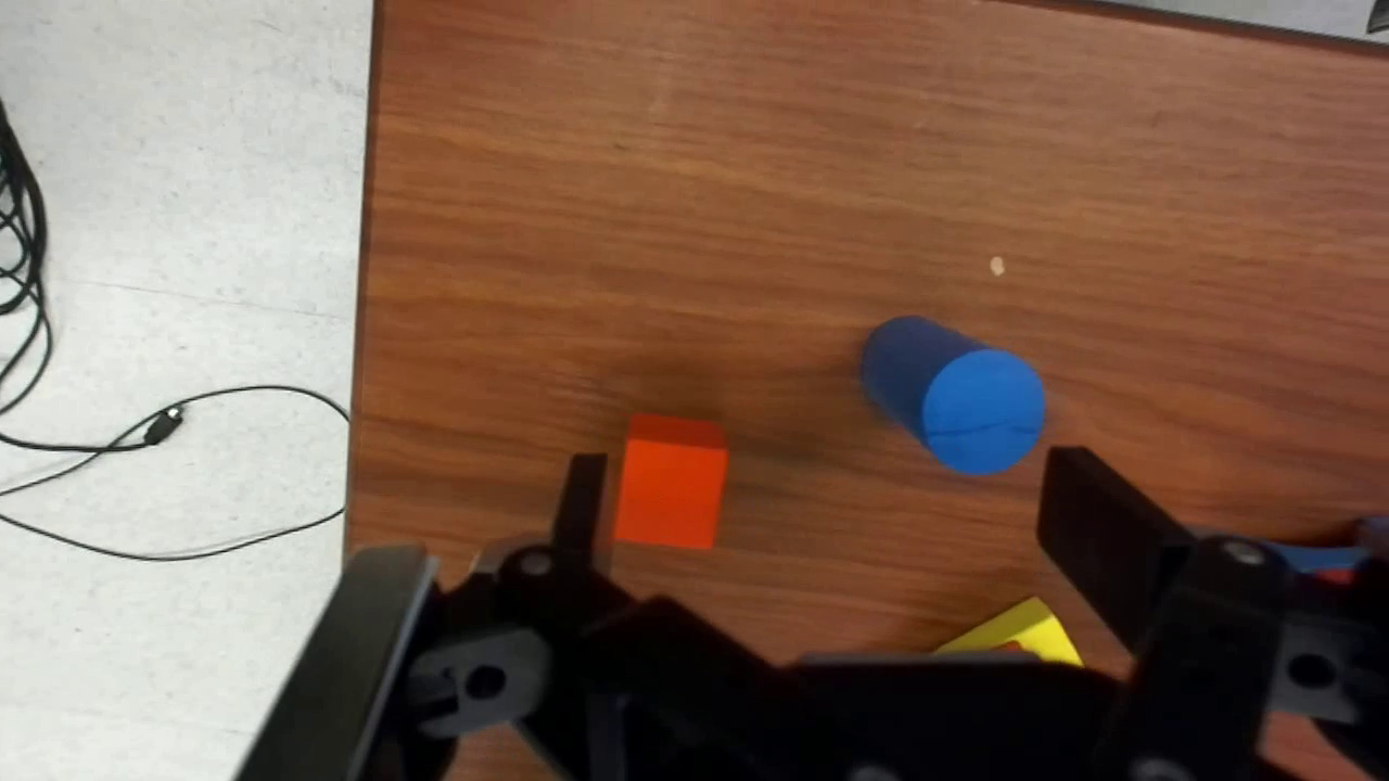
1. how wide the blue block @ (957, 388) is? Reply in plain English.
I'd say 2.7cm.
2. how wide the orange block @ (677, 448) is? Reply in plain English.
I'd say 2.8cm.
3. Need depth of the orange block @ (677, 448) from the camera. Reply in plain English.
22.0cm.
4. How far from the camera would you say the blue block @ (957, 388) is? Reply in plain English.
Approximately 18.2cm.
